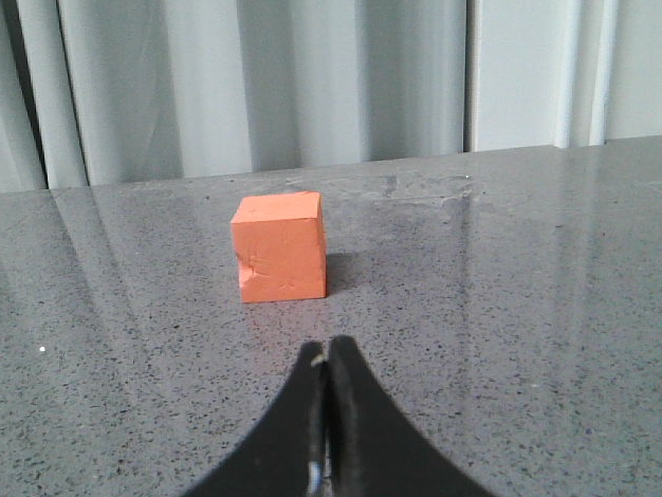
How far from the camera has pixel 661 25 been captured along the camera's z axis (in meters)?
0.67

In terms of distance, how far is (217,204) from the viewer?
0.60 m

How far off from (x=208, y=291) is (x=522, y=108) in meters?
0.53

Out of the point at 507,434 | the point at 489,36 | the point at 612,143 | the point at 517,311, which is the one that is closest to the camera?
the point at 507,434

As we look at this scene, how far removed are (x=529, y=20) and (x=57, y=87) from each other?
0.61 meters

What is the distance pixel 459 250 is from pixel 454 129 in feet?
1.15

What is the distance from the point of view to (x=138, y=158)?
2.378 ft

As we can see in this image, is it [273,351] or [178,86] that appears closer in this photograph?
[273,351]

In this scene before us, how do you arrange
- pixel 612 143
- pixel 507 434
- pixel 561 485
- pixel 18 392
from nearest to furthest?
1. pixel 561 485
2. pixel 507 434
3. pixel 18 392
4. pixel 612 143

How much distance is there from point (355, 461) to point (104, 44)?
2.365ft

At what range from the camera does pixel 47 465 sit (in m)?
0.24

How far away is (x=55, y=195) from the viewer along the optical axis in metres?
0.69

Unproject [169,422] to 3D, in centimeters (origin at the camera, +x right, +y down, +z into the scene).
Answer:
(-8.0, 8.6, 26.1)

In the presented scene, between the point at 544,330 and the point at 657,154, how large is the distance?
0.46 m

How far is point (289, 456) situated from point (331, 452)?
0.03 meters

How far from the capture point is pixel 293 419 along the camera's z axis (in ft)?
0.27

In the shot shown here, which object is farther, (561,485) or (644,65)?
(644,65)

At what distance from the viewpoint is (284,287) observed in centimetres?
36.6

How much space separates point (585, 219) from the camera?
0.47 meters

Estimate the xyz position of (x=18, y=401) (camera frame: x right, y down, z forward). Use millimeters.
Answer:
(-170, 83, 287)

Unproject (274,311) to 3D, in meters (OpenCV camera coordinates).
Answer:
(-0.039, 0.043, 0.358)

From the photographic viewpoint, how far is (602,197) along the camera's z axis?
52.4 centimetres

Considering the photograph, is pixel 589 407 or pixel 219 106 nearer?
pixel 589 407
